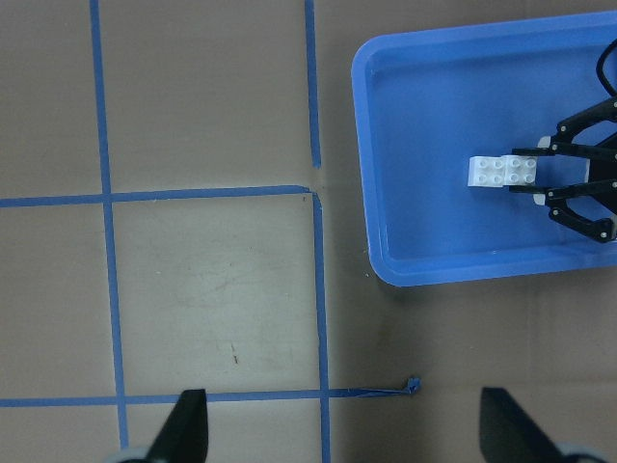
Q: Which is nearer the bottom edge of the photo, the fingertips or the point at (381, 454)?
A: the point at (381, 454)
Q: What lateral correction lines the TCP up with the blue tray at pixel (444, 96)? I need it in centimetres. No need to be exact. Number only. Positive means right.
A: 14
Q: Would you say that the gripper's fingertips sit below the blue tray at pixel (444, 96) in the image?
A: yes
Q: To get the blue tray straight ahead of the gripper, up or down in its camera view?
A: up
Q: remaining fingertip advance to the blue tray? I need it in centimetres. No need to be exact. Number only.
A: 36
